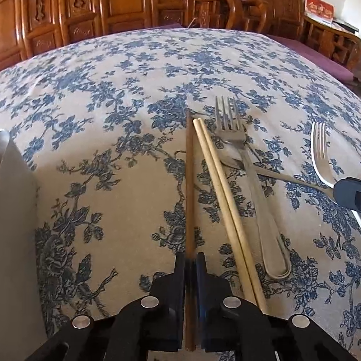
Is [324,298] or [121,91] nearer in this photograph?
[324,298]

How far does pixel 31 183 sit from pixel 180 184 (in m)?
0.120

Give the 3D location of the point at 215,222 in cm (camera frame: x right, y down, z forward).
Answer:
(2.3, 2.8, 14.4)

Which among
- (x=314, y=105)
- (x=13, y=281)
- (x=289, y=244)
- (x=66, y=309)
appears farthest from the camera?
(x=314, y=105)

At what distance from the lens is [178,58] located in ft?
1.119

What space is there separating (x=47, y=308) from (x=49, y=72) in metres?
0.403

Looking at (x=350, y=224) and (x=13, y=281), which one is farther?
(x=350, y=224)

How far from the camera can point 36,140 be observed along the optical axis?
0.655ft

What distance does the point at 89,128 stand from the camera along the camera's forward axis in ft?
0.683

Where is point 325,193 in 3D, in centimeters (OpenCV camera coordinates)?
(12.6, 0.8, 16.2)

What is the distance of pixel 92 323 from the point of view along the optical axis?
0.062m

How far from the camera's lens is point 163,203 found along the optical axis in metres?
0.153

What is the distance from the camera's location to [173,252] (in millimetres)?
130

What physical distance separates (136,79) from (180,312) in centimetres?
28.6

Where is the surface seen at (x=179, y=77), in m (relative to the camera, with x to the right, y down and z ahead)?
(-0.003, -0.145, 0.285)

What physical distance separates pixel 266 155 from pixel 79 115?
0.202 metres

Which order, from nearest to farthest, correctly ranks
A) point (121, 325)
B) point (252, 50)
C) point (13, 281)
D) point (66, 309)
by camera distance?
point (121, 325) → point (13, 281) → point (66, 309) → point (252, 50)

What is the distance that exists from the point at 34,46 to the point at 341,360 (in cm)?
140.7

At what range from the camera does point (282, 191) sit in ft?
0.533

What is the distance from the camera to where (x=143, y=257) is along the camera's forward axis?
12.7cm

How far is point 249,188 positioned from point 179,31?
53.5cm

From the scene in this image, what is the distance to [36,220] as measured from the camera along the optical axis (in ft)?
0.460

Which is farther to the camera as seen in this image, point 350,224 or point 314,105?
point 314,105
